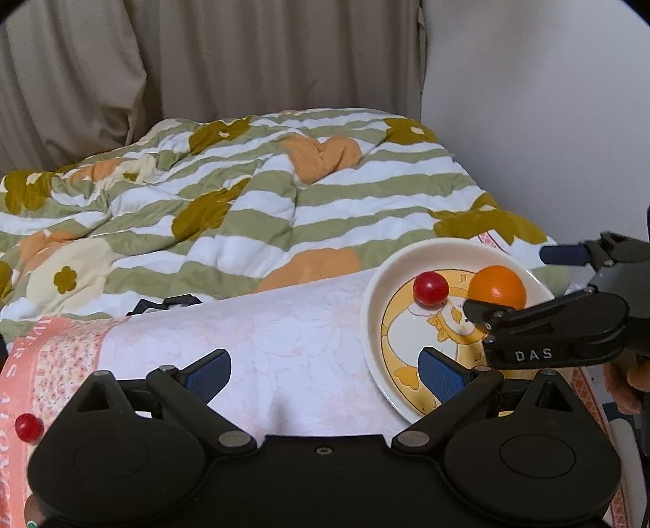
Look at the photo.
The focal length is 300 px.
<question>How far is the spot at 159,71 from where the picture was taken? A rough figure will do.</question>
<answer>83 cm.</answer>
